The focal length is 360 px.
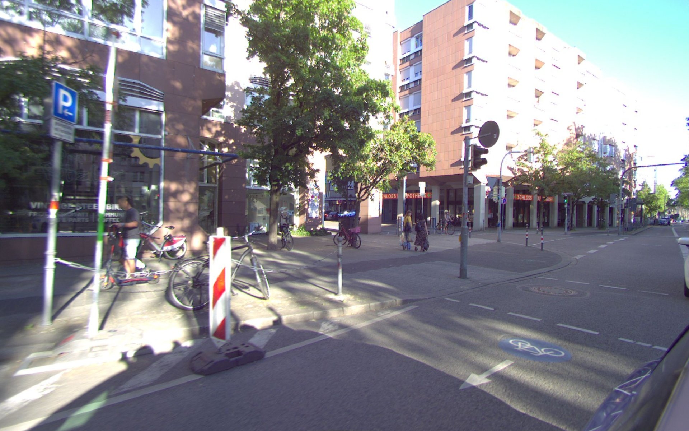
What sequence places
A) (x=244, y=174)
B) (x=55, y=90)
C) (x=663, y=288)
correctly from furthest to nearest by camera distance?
(x=244, y=174)
(x=663, y=288)
(x=55, y=90)

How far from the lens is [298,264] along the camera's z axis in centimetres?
1024

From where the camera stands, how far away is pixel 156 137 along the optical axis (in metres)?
10.8

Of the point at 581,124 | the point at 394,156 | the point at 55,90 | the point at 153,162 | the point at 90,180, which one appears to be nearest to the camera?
the point at 55,90

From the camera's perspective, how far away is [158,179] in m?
10.9

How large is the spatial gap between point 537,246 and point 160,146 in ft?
52.1

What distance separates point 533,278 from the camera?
863 centimetres

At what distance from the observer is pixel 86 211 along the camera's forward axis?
9.87 meters

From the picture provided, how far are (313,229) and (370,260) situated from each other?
10640 millimetres

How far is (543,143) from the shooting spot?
32.4 metres

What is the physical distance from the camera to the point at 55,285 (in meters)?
6.92

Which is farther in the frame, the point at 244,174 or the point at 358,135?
the point at 244,174

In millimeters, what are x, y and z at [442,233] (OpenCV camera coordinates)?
(6823, 1428, 23765)

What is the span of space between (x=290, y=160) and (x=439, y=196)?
25.7 meters

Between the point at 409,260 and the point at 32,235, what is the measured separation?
1047 cm

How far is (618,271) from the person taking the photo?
31.8ft

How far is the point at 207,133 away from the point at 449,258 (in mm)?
13160

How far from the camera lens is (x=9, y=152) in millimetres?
6245

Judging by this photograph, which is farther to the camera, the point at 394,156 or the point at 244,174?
the point at 244,174

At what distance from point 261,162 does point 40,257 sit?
684 centimetres

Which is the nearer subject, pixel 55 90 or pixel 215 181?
pixel 55 90

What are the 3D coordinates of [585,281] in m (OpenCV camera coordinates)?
(5.63, 1.55, 8.18)

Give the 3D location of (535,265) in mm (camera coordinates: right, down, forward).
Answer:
(5842, 1551, 10663)
